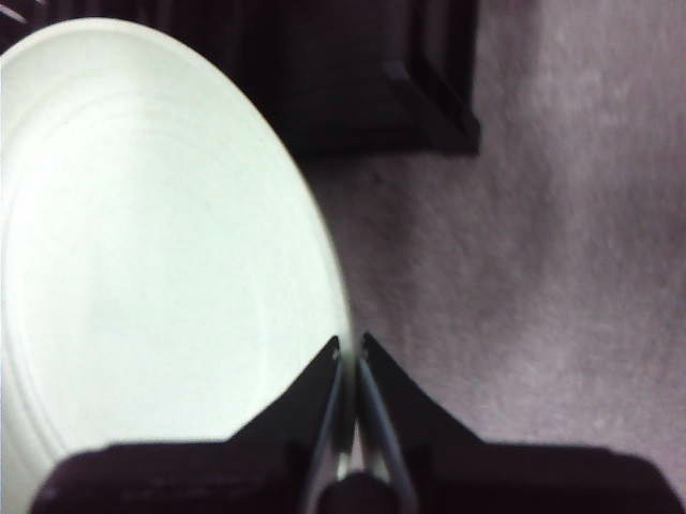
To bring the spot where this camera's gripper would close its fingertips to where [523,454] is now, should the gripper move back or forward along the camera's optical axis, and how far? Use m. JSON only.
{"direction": "back", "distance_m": 0.077}

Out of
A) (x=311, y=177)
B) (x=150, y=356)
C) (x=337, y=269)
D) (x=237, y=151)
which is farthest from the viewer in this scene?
(x=311, y=177)

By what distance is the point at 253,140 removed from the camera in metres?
0.148

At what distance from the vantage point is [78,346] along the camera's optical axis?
19.9 centimetres

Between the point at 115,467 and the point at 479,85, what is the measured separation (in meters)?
0.209

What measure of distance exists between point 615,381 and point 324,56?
0.204 m

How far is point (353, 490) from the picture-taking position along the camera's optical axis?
0.254 ft

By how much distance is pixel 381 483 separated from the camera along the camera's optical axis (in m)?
0.080

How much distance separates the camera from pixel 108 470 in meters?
0.054

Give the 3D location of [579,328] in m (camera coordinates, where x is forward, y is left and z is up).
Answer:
(0.189, -0.088, -0.028)

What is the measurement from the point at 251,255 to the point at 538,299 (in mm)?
117

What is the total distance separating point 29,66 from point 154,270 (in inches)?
3.20

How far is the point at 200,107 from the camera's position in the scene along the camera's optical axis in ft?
0.507

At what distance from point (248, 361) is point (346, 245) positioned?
97mm

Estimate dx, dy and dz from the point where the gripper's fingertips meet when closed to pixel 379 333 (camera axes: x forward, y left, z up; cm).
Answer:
(9.8, -1.4, -1.2)

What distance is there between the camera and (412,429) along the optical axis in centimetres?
8.3

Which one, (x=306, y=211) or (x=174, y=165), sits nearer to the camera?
(x=306, y=211)

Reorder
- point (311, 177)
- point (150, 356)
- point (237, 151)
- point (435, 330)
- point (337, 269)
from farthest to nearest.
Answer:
point (311, 177) → point (435, 330) → point (150, 356) → point (237, 151) → point (337, 269)

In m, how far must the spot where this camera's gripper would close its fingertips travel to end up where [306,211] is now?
0.041

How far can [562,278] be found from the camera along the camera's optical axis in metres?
0.193

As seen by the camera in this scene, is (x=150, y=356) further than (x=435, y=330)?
No

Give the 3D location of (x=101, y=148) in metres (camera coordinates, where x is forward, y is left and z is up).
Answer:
(0.179, 0.092, 0.040)

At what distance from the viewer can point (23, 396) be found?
208 mm

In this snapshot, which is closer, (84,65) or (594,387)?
(84,65)

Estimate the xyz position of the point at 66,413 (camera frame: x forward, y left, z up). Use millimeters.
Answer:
(204, 120, -67)

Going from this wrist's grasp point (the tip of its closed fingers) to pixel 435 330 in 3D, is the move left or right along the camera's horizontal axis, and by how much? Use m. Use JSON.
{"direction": "right", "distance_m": 0.038}
